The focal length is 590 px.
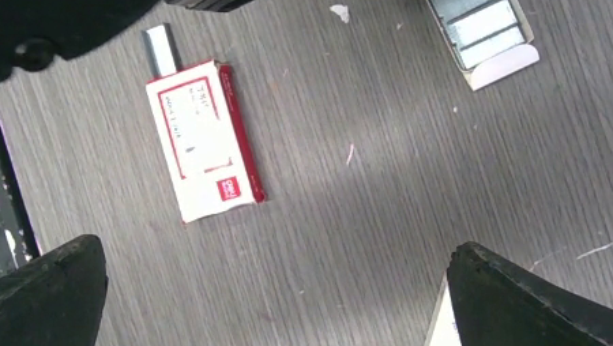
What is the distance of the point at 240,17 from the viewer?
281 mm

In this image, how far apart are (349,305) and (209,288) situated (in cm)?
7.1

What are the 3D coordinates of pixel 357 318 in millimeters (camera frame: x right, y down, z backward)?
(24, 69, -280)

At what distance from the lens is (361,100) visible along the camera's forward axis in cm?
27.3

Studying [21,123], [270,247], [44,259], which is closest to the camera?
[44,259]

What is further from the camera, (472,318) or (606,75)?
(606,75)

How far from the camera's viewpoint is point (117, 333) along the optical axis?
305 millimetres

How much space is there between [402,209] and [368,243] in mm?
23

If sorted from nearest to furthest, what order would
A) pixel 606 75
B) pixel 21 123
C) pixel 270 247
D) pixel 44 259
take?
pixel 44 259 → pixel 606 75 → pixel 270 247 → pixel 21 123

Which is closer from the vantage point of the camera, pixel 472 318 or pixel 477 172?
pixel 472 318

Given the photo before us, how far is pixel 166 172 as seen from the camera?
0.965ft

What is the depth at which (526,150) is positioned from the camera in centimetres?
26.0

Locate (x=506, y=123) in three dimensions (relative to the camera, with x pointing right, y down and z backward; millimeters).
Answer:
(87, -22, -261)

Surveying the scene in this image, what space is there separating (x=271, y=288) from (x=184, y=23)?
136 millimetres

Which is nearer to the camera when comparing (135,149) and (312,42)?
(312,42)

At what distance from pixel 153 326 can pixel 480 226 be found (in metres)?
0.170

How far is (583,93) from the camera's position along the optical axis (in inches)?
10.00

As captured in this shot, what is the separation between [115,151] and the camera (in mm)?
299

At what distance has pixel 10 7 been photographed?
60mm

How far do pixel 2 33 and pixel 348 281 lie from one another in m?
0.233

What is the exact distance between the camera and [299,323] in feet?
0.937

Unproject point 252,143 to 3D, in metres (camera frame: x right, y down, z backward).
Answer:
(-0.026, -0.014, -0.284)

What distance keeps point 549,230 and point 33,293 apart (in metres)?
0.220
